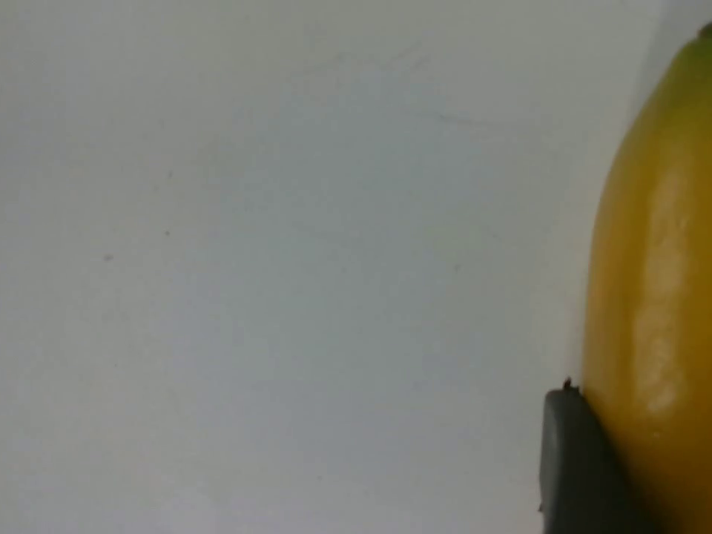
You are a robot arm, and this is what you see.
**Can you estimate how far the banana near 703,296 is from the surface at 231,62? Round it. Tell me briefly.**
I get 10 cm.

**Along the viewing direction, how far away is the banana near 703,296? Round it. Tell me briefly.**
9 cm, roughly.

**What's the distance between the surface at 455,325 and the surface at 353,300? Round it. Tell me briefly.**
I get 2 cm.

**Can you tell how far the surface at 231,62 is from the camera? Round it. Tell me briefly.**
The camera is 13 cm from the surface at 231,62.

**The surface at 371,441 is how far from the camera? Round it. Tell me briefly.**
Somewhere near 14 cm.

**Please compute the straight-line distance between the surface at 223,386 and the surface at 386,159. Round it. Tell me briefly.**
~6 cm

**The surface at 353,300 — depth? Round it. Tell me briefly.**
It's 14 cm away.

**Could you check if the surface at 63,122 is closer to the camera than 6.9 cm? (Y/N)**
N

